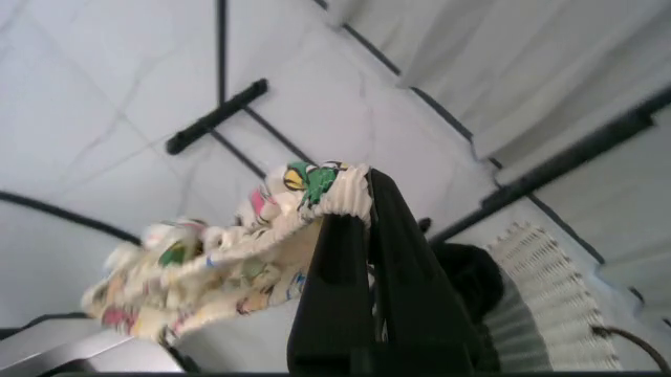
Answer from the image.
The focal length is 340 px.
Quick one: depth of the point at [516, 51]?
It's 1083 mm away.

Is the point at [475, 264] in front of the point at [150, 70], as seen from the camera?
Yes

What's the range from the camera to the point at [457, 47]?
About 1189 mm from the camera.

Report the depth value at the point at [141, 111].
Close to 1016 mm.

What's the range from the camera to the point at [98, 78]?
That's 1021 mm.

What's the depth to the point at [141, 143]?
The point at [141, 143] sits about 973 mm away.

